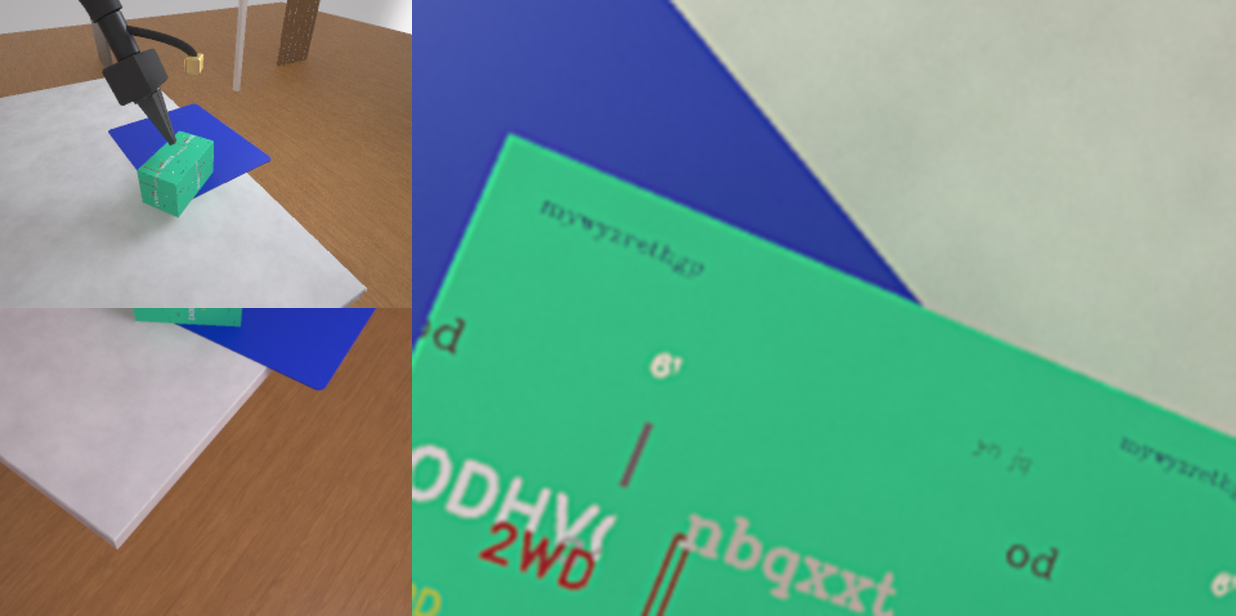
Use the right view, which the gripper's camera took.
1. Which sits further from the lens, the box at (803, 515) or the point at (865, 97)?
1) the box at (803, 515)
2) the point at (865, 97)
2)
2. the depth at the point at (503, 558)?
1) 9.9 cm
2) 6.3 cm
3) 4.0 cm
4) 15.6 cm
4)
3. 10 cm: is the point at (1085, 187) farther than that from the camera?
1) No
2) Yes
2)
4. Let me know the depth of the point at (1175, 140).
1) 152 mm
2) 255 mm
2)
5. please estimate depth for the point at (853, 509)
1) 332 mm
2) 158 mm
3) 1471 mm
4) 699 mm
2)
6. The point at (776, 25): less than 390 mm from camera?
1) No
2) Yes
2)
